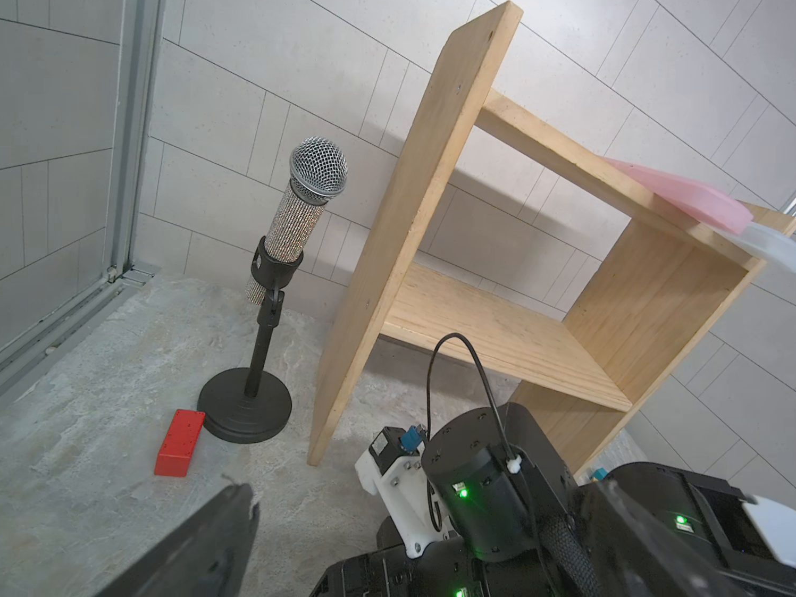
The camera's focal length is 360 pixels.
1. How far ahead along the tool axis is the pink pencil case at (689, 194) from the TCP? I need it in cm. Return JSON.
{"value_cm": 25.9}
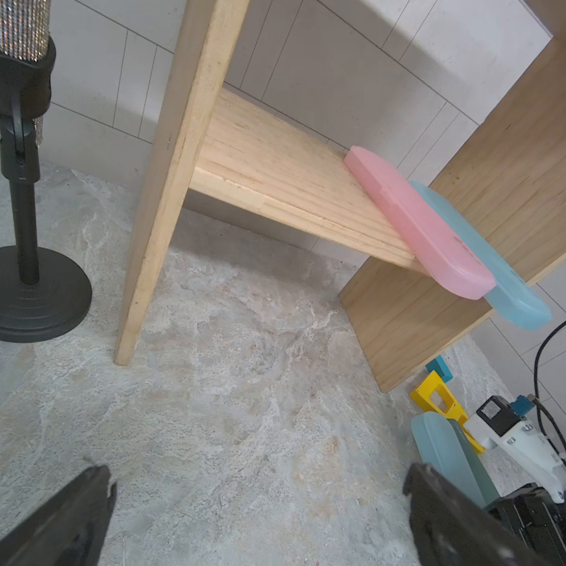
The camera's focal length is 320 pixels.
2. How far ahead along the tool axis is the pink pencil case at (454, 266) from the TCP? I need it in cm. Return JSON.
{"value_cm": 18.5}
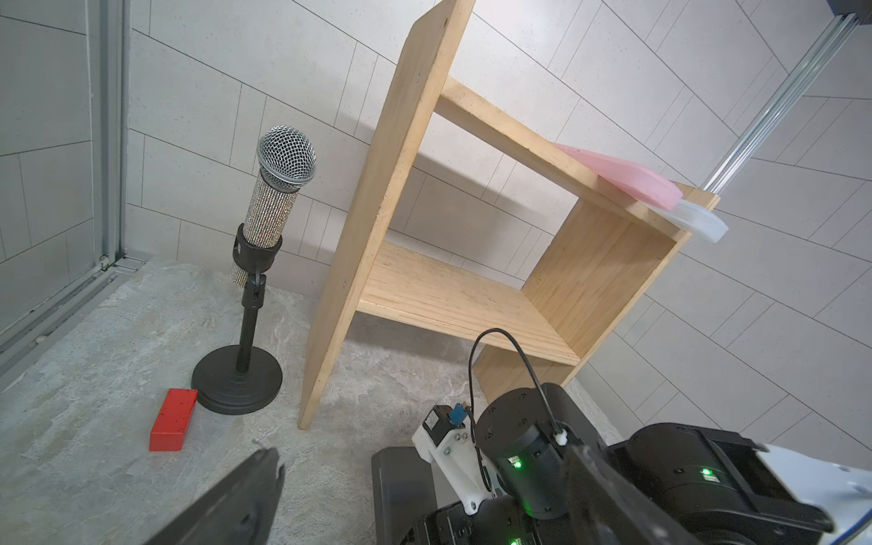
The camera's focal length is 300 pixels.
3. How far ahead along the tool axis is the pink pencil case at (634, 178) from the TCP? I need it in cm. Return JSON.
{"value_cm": 24.5}
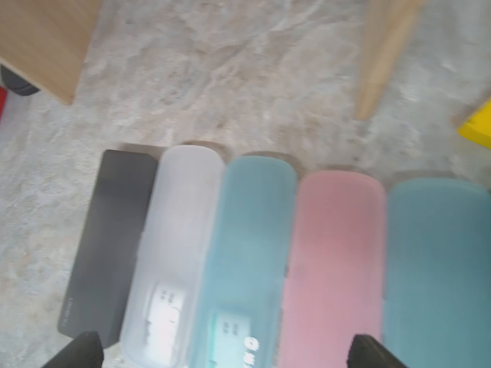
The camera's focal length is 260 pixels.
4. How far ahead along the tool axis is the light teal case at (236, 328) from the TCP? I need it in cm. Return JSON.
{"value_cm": 10.8}
